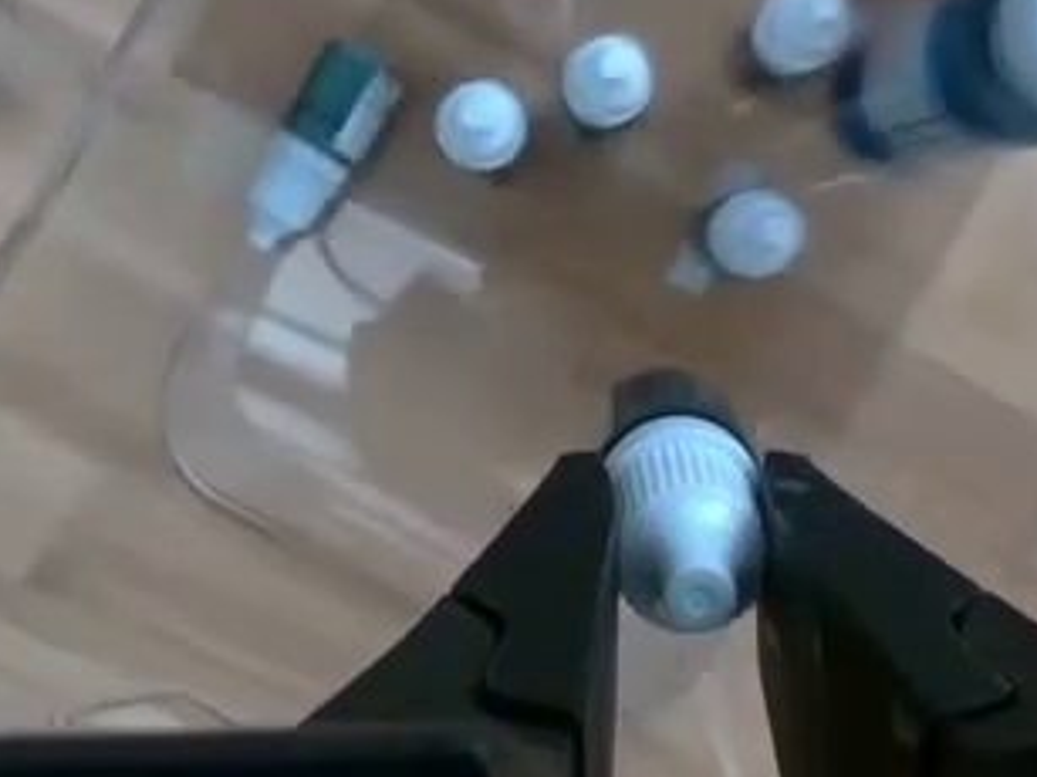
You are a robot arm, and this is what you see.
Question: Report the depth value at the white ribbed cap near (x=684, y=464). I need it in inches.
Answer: 3.9

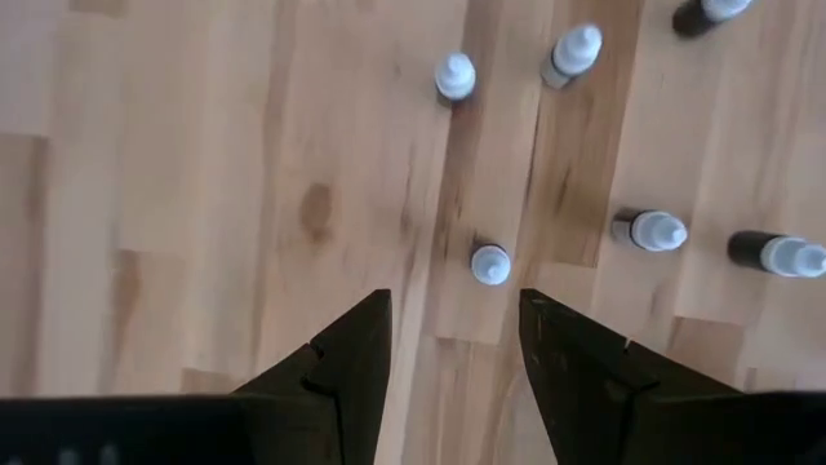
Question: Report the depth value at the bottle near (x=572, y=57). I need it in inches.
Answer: 7.2

